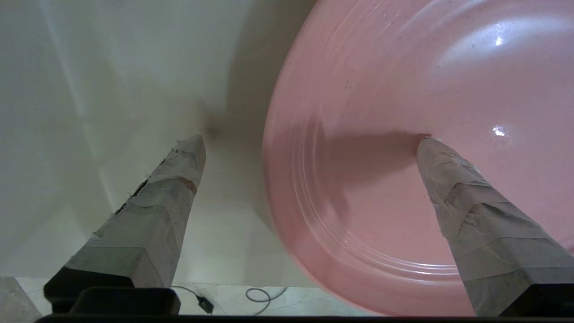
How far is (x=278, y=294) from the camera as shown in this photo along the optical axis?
1.711m

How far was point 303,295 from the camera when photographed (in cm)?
170.3

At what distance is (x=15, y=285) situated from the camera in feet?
5.910

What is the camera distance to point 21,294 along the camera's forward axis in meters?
1.839
